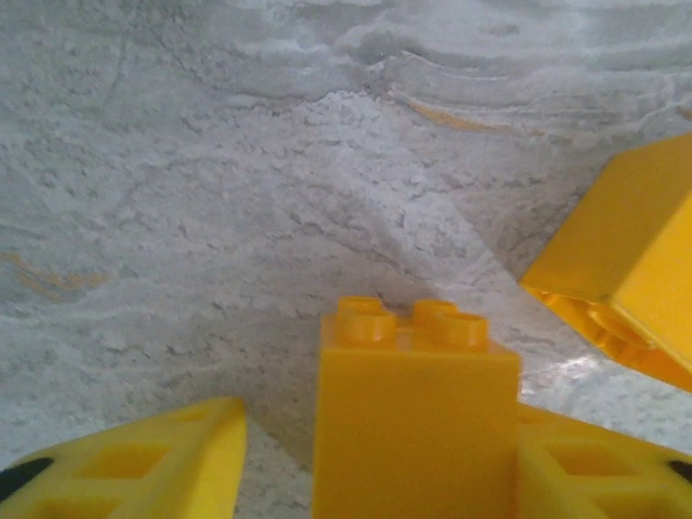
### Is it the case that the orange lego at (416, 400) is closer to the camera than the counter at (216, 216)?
yes

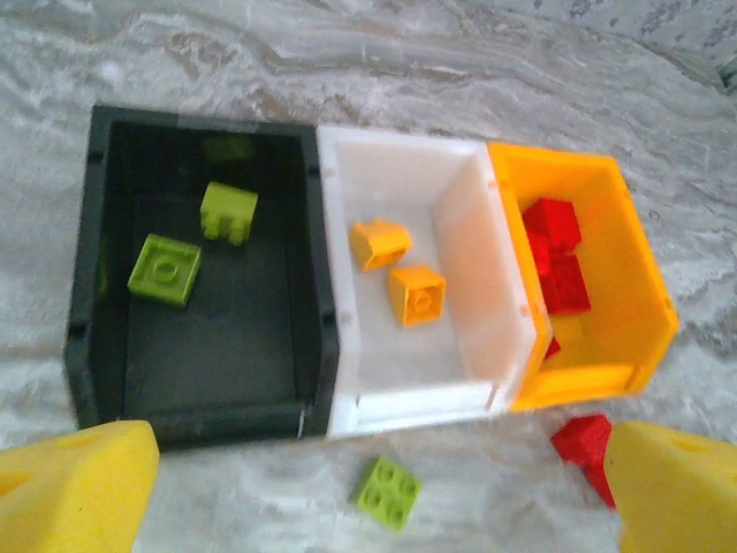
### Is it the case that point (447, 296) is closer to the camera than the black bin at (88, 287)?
no

